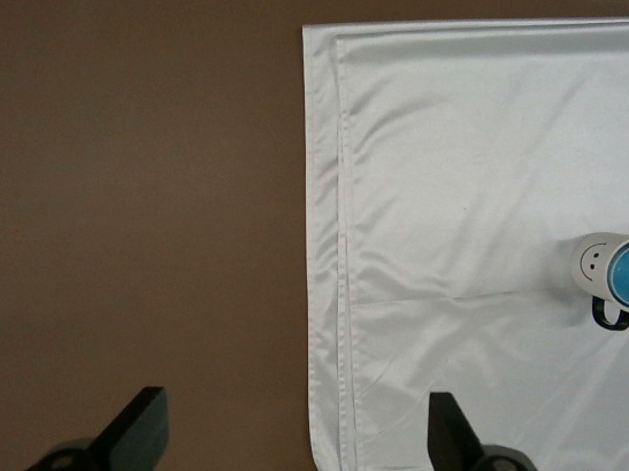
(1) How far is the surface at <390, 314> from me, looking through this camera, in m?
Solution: 0.613 metres.
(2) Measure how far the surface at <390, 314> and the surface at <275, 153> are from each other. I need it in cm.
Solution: 27.0 centimetres.
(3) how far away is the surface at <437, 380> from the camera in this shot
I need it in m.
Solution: 0.619 metres.
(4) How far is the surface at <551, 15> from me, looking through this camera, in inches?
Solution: 22.5 inches.
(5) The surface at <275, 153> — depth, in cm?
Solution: 60.0 centimetres.
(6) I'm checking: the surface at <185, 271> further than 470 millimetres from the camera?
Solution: Yes.
